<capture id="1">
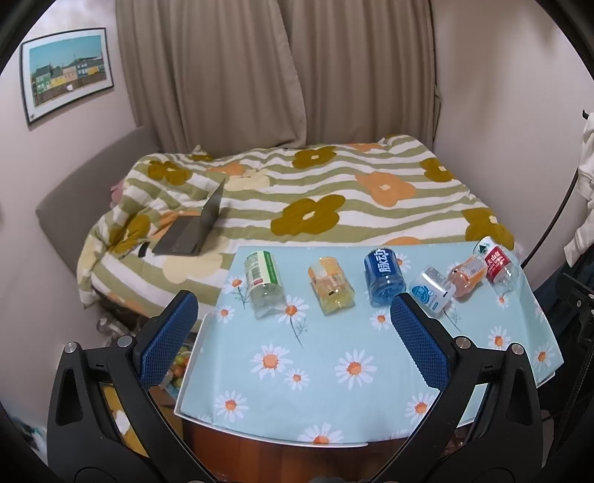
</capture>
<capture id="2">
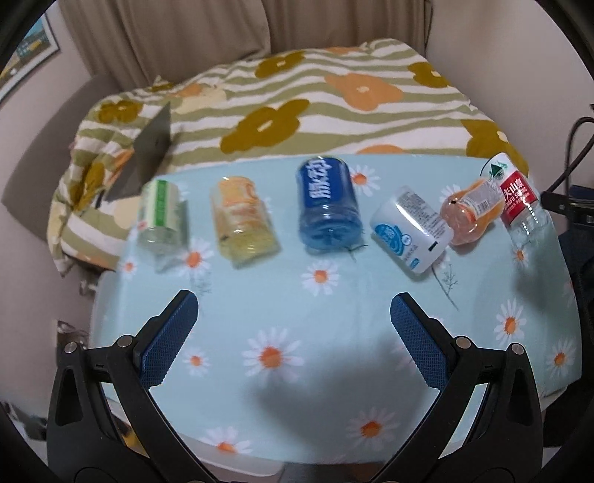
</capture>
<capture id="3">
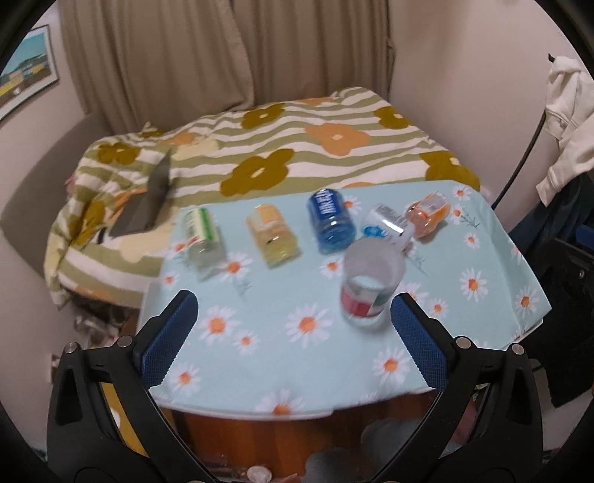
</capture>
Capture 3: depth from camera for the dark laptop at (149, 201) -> 63.5 cm
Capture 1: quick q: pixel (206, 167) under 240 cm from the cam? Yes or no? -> yes
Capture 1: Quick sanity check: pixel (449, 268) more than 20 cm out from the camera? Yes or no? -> yes
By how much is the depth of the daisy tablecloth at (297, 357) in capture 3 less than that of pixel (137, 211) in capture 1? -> 64.2 cm
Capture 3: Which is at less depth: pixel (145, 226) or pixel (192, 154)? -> pixel (145, 226)
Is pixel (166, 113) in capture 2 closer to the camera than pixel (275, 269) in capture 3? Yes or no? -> no
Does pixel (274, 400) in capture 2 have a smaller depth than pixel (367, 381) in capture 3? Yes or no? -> yes
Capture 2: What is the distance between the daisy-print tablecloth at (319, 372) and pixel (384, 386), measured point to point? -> 6.7 cm
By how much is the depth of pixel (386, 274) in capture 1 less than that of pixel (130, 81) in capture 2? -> 65.4 cm
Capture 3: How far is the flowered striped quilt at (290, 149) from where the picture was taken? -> 85.9 cm
